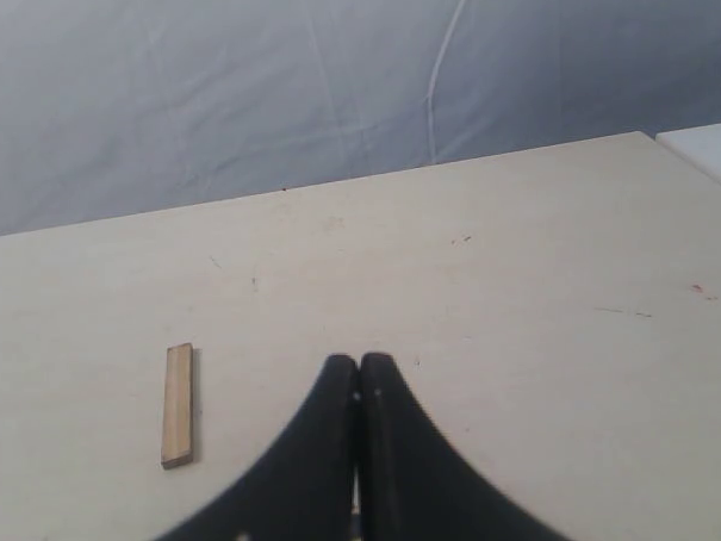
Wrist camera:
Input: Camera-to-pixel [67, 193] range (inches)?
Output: ~33.9 in
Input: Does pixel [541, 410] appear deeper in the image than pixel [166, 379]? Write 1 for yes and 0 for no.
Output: 0
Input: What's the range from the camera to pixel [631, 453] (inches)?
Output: ~13.1 in
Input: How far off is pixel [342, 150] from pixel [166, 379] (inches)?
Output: ~20.0 in
